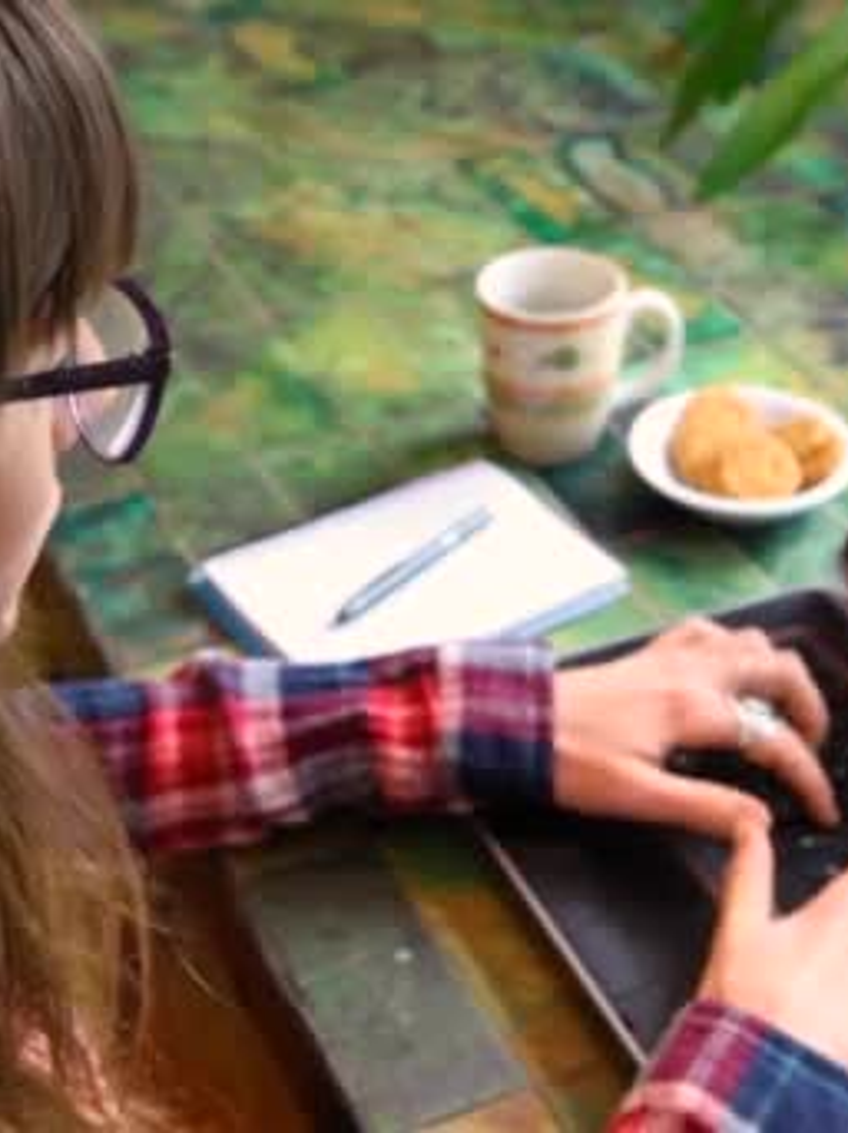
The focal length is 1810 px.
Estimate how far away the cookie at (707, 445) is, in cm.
94.1
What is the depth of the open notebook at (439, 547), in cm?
89.5
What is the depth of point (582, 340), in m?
0.959
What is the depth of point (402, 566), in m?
0.898
